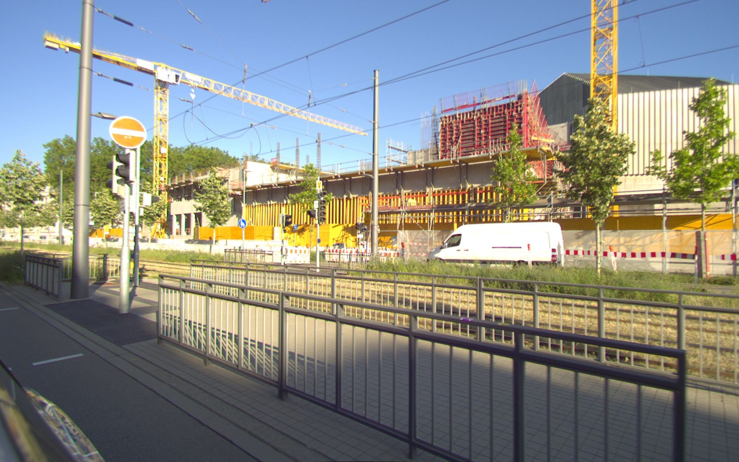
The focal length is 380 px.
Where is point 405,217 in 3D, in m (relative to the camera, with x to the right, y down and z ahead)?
(3.73, -1.04, 33.98)

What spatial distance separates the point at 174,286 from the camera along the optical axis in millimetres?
10984

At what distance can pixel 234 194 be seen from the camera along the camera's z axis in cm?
5060

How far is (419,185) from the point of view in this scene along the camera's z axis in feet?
108

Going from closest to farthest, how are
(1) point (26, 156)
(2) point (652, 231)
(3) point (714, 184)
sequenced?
(3) point (714, 184) < (1) point (26, 156) < (2) point (652, 231)

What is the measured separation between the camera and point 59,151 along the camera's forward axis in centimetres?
7660

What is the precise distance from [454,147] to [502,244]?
12.2 metres

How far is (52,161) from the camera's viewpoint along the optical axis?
77106 millimetres

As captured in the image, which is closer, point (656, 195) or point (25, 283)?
point (25, 283)

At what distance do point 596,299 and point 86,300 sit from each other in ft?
39.0

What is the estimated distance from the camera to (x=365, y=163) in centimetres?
3710

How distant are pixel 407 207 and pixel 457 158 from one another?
17.3 ft

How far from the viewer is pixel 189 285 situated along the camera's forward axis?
455 inches

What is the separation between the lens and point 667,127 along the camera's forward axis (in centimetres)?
4060

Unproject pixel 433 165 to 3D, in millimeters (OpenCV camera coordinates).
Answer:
(5789, -5177, 32047)

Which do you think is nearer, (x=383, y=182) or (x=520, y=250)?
(x=520, y=250)

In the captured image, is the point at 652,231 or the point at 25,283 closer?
the point at 25,283

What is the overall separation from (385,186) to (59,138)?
79.4m

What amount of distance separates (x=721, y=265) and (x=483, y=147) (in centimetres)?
1565

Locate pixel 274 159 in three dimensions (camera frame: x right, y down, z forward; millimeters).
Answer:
(-12074, -9208, 51867)

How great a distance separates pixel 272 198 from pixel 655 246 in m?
36.9

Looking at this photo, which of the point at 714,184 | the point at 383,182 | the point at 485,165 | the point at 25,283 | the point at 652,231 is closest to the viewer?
the point at 25,283

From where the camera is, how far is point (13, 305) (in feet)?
24.9
